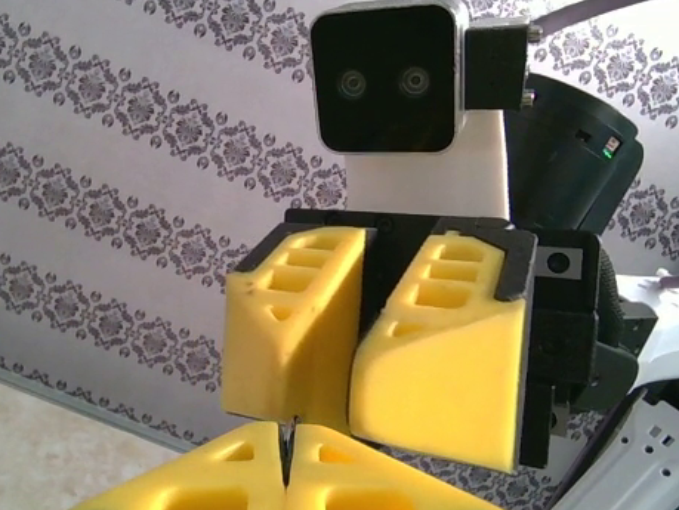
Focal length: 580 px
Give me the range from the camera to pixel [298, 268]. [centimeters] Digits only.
13.9
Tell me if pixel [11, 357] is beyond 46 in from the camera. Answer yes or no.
no
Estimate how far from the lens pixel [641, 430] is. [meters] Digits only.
0.467
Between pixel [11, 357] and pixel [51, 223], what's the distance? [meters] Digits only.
0.191
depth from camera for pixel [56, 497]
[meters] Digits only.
0.524
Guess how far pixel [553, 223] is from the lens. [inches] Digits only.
9.4
